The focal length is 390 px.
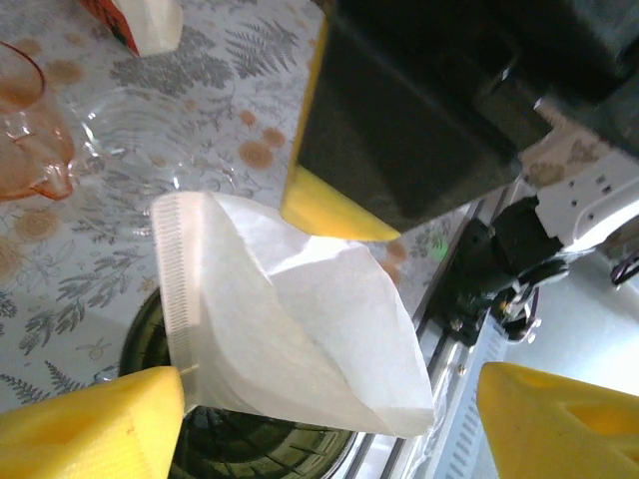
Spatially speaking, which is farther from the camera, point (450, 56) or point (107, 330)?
point (107, 330)

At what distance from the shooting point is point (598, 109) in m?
0.069

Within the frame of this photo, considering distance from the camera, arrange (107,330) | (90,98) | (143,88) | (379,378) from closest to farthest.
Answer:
(379,378), (107,330), (90,98), (143,88)

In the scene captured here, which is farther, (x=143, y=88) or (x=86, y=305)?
(x=143, y=88)

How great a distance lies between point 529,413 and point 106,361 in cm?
30.0

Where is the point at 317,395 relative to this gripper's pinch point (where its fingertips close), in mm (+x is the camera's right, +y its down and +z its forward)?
(-4, 16, 32)

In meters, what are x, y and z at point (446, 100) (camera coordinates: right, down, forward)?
(0.027, -0.031, 0.085)

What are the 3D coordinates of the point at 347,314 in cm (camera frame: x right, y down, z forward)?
(1.0, 2.9, 15.0)

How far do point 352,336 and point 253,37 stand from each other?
0.519m

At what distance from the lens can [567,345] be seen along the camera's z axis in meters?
0.541

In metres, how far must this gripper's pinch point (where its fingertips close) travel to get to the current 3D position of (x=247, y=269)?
0.046

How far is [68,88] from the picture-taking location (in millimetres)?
375

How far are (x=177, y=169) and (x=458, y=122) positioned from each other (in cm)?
35.4

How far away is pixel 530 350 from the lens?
0.502 m

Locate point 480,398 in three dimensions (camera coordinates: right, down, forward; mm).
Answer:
(38, 38, 92)

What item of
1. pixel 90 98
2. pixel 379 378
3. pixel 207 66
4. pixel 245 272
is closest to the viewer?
pixel 245 272

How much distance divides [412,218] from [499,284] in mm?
399

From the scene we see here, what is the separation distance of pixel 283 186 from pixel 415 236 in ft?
0.605

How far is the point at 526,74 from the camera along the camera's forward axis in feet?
0.275

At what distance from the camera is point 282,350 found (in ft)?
0.414

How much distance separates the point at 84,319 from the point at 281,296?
24.1 cm

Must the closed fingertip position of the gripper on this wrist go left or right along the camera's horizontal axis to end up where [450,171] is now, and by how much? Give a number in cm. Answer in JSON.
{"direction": "right", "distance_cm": 2.9}

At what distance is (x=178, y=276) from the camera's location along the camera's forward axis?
130 millimetres

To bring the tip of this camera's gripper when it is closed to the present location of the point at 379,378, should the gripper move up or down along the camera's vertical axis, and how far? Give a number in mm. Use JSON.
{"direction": "down", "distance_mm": 19}

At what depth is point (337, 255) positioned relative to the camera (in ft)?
0.519

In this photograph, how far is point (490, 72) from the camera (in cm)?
8.3

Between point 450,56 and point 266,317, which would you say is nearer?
point 450,56
